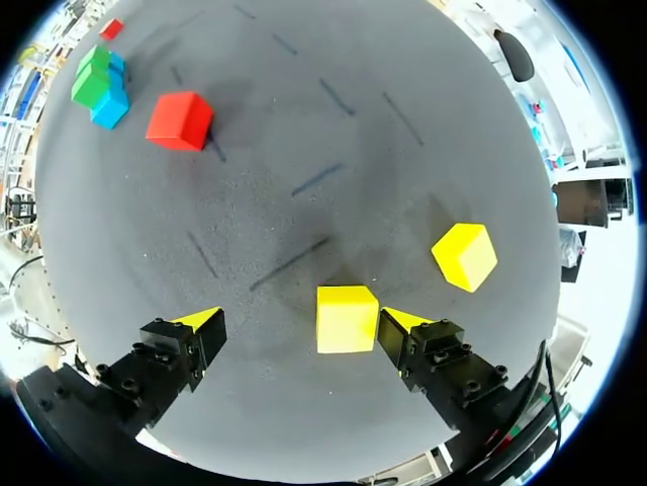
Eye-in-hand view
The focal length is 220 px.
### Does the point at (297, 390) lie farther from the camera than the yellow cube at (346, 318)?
yes

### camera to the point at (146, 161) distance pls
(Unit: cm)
12.2 cm

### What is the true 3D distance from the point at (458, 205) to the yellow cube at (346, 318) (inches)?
4.3 in

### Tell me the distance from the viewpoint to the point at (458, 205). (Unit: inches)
4.9 in

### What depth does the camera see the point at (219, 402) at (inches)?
5.6 in

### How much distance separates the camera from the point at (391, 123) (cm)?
11.9 cm

